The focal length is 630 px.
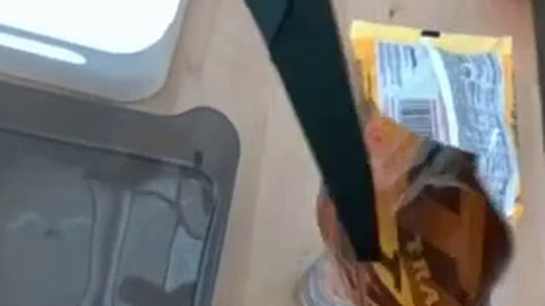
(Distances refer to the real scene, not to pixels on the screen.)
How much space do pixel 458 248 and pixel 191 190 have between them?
0.329m

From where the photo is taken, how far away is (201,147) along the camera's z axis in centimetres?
39.9

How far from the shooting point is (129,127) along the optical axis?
0.396 meters

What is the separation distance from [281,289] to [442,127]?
15.1 cm

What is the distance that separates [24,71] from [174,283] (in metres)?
0.148

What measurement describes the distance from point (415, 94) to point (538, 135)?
4.63 inches

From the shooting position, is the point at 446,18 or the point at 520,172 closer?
the point at 520,172

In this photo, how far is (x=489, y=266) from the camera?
0.101 meters

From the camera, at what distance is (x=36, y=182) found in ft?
1.363

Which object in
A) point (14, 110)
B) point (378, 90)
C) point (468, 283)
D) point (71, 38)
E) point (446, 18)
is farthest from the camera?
point (446, 18)

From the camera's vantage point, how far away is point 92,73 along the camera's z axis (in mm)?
388

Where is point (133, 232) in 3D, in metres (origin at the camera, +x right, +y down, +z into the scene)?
(-0.084, 0.050, 0.411)

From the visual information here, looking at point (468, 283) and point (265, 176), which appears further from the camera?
point (265, 176)

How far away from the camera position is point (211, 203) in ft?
1.379

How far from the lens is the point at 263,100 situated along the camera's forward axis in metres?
0.451

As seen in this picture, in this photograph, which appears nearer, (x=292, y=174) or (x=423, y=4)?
(x=292, y=174)

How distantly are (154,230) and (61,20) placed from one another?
0.490 feet

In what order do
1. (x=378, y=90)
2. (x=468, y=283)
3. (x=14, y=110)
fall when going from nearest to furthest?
1. (x=468, y=283)
2. (x=14, y=110)
3. (x=378, y=90)

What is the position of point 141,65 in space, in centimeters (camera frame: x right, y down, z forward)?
(-7.1, -4.8, 38.4)

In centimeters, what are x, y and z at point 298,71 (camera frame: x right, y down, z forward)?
(0.4, -1.2, 10.0)

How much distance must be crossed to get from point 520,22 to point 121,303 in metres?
0.366

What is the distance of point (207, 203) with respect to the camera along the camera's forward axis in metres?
0.420

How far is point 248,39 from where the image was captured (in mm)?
466
